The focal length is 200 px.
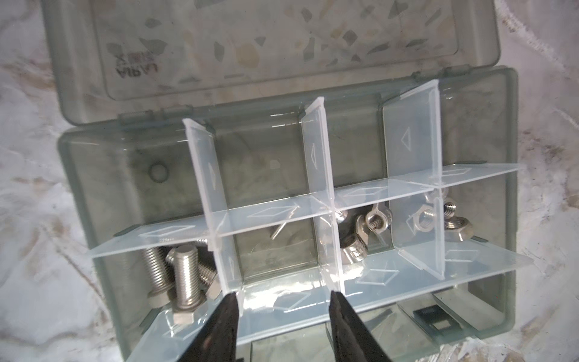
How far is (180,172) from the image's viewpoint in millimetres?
168

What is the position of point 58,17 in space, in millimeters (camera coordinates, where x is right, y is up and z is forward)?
(-161, 114, 145)

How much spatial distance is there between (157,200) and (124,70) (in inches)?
3.75

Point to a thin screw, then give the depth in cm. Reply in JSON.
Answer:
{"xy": [277, 231], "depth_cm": 18.4}

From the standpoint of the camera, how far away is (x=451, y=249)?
176 mm

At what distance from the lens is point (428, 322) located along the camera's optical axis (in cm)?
18.3

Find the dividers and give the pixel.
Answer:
(316, 147)

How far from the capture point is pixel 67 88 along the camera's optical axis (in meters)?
0.151

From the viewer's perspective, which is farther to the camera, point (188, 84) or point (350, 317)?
point (188, 84)

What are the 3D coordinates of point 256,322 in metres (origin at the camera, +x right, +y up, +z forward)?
(-0.020, -0.084, 0.139)

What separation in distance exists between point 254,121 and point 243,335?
146 millimetres

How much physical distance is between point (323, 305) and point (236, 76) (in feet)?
0.575

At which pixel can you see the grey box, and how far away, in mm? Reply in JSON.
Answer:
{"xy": [510, 150], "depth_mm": 149}

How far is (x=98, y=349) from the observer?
180 millimetres

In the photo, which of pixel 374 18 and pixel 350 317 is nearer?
pixel 350 317

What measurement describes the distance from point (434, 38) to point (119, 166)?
0.284 meters

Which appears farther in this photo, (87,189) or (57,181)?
(57,181)

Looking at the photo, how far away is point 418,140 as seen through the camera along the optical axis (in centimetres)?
13.8

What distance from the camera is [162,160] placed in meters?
0.165

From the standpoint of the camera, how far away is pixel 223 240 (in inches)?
5.45
